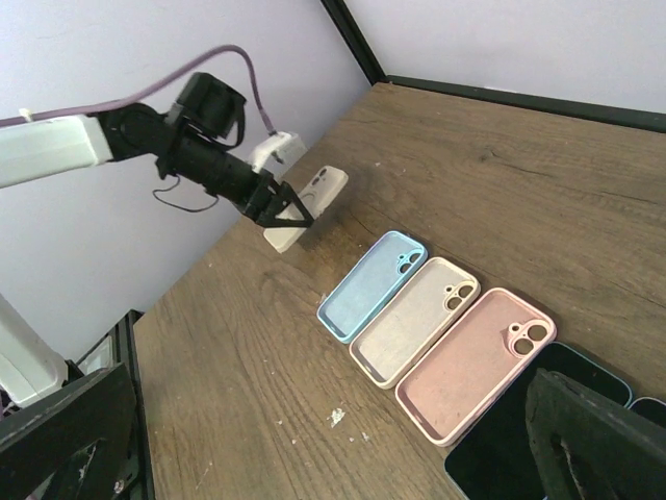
gripper advance to level with the phone case located at [438, 294] (cm) = 31.3
the phone case located at [438, 294] offset from gripper (L/R) (cm) = 11.2 to the right
